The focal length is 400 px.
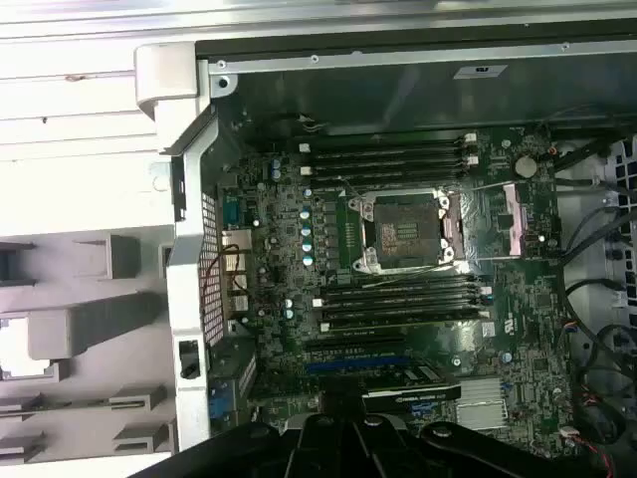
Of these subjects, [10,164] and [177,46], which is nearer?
[177,46]

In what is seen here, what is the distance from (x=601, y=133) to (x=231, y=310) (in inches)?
15.37

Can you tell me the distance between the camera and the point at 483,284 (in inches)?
13.56

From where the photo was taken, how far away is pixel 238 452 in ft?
0.316

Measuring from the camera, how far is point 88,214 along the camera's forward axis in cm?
37.1

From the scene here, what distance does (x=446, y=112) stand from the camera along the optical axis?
1.057 ft

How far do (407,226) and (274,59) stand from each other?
199 mm

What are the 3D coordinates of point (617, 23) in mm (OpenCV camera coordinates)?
(169, -125, 221)

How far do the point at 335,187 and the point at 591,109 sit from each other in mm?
228

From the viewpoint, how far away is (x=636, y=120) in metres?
0.360

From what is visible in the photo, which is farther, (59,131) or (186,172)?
(59,131)

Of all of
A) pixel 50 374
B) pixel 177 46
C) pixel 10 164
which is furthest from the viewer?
pixel 10 164

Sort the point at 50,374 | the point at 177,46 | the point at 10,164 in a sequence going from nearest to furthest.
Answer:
the point at 177,46 → the point at 50,374 → the point at 10,164

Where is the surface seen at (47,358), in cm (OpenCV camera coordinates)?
(-15.8, 6.6, 22.6)

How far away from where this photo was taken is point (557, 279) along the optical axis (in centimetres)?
35.9

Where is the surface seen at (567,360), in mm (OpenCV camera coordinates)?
(230, 108, 359)

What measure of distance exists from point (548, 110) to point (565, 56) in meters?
0.116

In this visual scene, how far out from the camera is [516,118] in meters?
0.350

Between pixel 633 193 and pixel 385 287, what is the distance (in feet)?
0.789

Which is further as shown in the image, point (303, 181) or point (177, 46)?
point (303, 181)

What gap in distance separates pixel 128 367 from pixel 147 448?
72 millimetres

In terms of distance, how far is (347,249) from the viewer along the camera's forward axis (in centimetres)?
35.8

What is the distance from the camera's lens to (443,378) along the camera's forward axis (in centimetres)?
29.7
